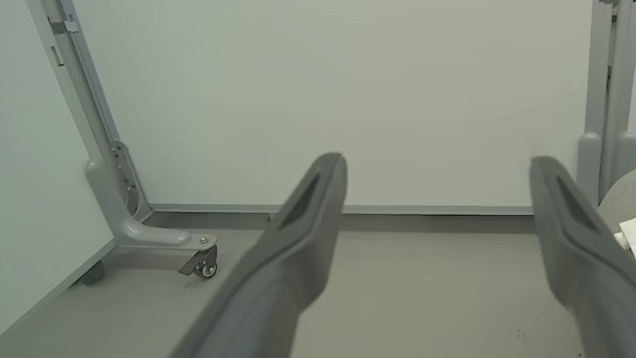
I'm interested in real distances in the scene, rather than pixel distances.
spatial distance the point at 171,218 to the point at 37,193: 0.330 meters
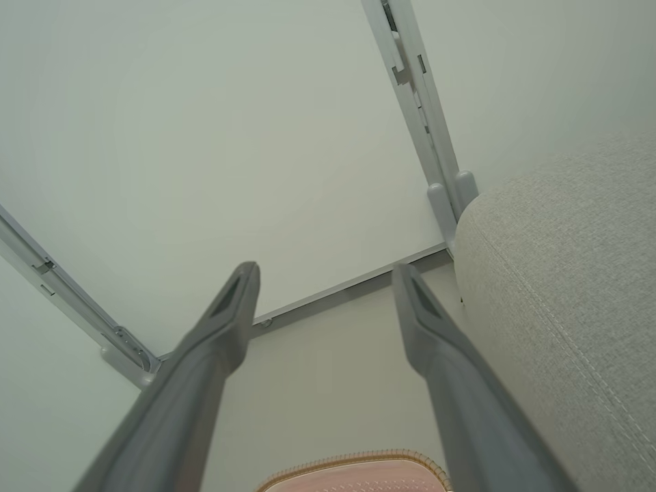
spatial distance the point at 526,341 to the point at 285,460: 0.550 meters
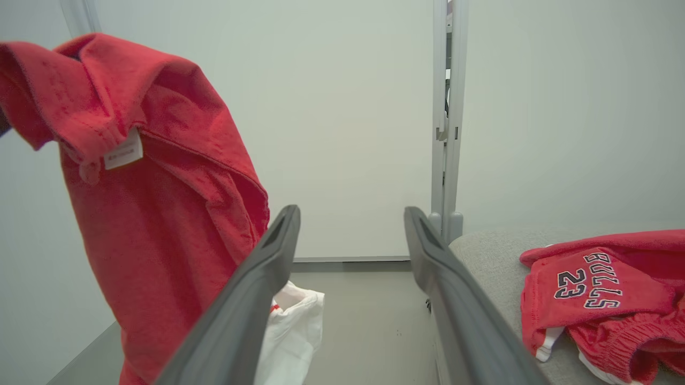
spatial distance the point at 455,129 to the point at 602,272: 0.559 meters
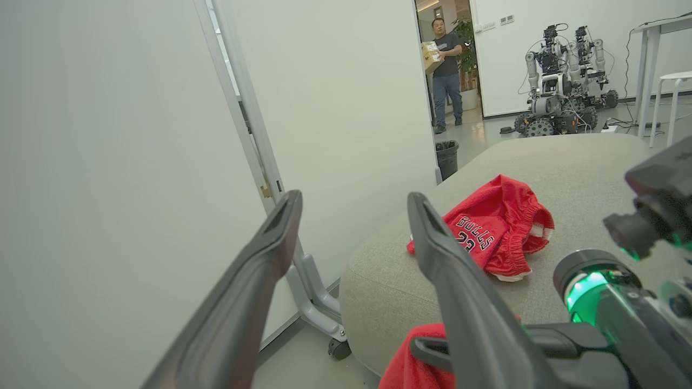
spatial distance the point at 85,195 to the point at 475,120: 4.453 meters
